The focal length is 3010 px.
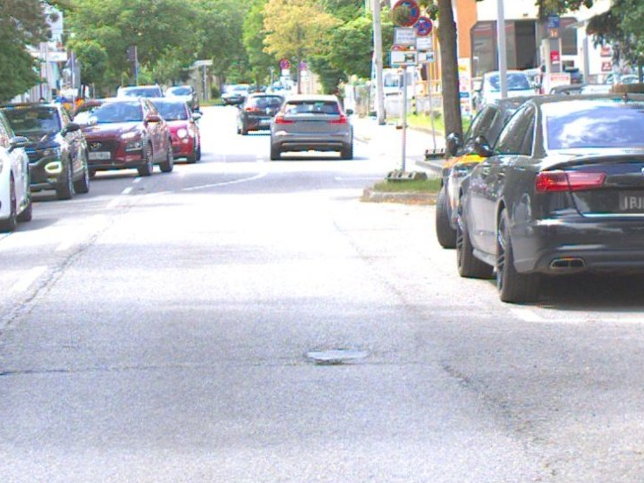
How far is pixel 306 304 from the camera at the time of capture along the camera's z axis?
21.8 m

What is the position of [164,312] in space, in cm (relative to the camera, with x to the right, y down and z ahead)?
(-109, 49, 2098)

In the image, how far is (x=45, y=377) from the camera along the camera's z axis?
1631cm

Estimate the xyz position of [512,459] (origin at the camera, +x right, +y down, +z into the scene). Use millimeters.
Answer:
(785, 891, 12450)

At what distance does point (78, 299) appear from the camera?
22430 mm

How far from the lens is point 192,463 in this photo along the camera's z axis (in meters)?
12.5

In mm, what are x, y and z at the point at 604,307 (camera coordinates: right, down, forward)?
(1968, 455, 21083)

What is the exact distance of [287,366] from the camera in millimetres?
16643

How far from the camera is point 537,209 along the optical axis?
826 inches

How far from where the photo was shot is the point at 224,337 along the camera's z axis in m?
18.8

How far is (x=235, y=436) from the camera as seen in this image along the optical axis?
1339cm

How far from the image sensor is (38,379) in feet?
53.1
